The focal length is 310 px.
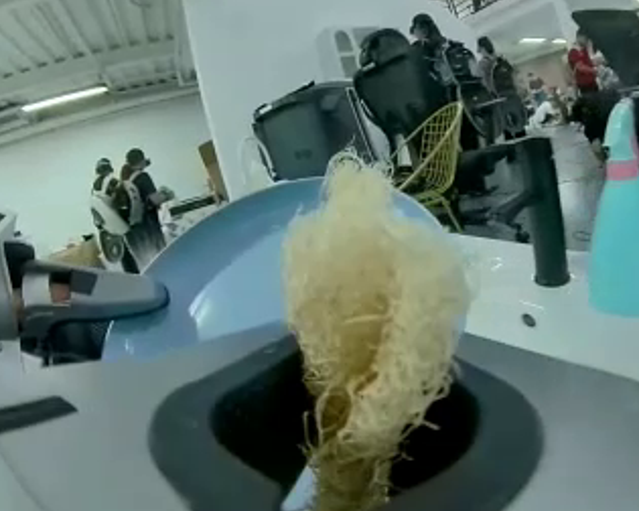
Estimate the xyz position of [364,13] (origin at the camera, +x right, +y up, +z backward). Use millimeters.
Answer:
(418, 2512, -2502)

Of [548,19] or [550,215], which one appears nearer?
[550,215]

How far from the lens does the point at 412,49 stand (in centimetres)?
96.1

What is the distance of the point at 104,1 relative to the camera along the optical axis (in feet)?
6.159

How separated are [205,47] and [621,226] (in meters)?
2.062

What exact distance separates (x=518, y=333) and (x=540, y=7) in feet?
18.723

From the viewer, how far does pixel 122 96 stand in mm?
3918

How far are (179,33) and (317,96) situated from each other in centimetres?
260.2

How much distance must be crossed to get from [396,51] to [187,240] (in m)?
1.179

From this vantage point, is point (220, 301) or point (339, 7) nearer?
point (220, 301)

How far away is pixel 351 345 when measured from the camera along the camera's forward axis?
82mm

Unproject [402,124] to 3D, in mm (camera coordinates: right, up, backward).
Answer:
(378, 587, -1263)

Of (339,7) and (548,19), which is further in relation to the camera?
(548,19)

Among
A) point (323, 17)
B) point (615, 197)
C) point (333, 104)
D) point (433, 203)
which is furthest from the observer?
point (323, 17)

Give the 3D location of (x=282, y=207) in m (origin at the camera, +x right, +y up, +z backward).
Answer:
(-0.034, 0.043, -0.280)

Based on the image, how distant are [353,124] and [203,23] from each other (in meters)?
1.167

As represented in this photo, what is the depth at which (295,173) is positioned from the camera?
63.68 inches

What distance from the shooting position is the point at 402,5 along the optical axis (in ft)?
8.700

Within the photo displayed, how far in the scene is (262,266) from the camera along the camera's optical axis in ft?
0.844

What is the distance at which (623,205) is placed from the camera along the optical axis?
19.3 cm

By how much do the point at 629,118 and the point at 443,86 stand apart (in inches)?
42.71

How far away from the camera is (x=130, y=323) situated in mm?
222

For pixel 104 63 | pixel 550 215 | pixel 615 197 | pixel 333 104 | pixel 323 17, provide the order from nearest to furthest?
1. pixel 615 197
2. pixel 550 215
3. pixel 333 104
4. pixel 323 17
5. pixel 104 63
